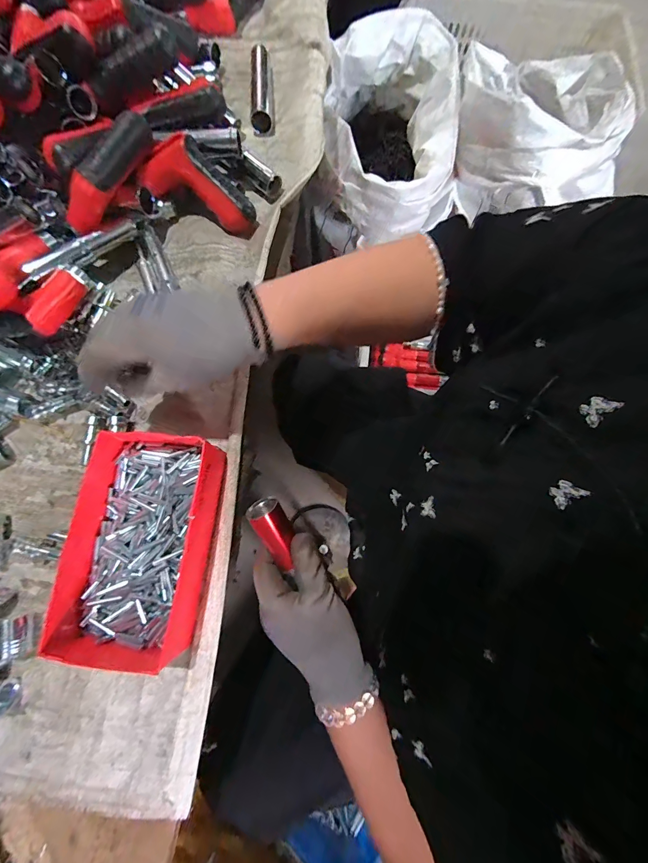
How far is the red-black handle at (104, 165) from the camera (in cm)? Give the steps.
Endpoints: (142, 115), (68, 224)
Real span ≈ 13.8 cm
Span in pixels = sqrt((142 - 68)^2 + (224 - 115)^2) = 132 px
Focal length ≈ 340 px
Depth = focal length * real span / span in pixels = 340 * 13.8 / 132 = 35.5 cm
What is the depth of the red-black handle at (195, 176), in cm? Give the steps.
Endpoints: (156, 145), (249, 238)
Real span ≈ 15.2 cm
Span in pixels = sqrt((249 - 156)^2 + (238 - 145)^2) = 132 px
Depth = focal length * real span / span in pixels = 340 * 15.2 / 132 = 39.2 cm
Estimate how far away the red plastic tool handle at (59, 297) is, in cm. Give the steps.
Endpoints: (84, 273), (31, 327)
Real span ≈ 8.1 cm
Span in pixels = sqrt((84 - 31)^2 + (327 - 273)^2) = 76 px
Depth = focal length * real span / span in pixels = 340 * 8.1 / 76 = 36.2 cm
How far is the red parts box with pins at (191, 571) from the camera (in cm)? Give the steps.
Endpoints: (164, 434), (108, 672)
Real span ≈ 22.6 cm
Span in pixels = sqrt((164 - 108)^2 + (672 - 434)^2) = 244 px
Depth = focal length * real span / span in pixels = 340 * 22.6 / 244 = 31.5 cm
